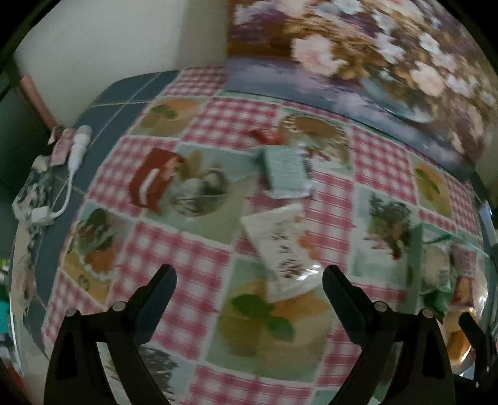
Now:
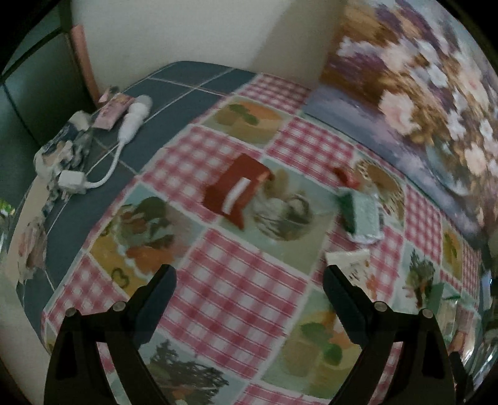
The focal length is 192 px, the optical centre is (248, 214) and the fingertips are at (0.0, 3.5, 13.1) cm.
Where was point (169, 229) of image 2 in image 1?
[109, 231]
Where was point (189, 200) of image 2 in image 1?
[121, 203]
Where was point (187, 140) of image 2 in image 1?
[118, 152]
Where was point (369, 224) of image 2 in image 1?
[291, 174]
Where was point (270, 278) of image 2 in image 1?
[192, 255]
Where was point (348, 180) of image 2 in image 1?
[267, 138]
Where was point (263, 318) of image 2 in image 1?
[192, 296]
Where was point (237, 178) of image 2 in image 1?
[147, 171]
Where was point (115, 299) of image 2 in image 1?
[85, 301]
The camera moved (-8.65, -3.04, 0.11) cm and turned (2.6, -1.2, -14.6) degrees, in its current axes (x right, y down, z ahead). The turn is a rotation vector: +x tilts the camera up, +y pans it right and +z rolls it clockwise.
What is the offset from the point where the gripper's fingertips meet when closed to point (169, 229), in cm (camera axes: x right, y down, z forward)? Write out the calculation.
In image 1: (109, 231)
Lens distortion: too large to triangulate
Depth ≈ 20.1 cm
Right of the camera ≈ -8.8 cm
Down from the camera ≈ 1.7 cm
Offset = (right, down, depth) - fingertips = (-8.8, 1.7, 20.1) - (0.0, 3.5, 13.1) = (-8.8, -1.8, 7.0) cm
Between the fingers? no
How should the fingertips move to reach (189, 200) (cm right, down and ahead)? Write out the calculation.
In image 1: (121, 203)
Lens distortion: too large to triangulate
Depth ≈ 21.7 cm
Right of the camera ≈ -6.9 cm
Down from the camera ≈ -1.6 cm
Offset = (right, down, depth) - fingertips = (-6.9, -1.6, 21.7) - (0.0, 3.5, 13.1) = (-6.9, -5.1, 8.6) cm
Between the fingers? no
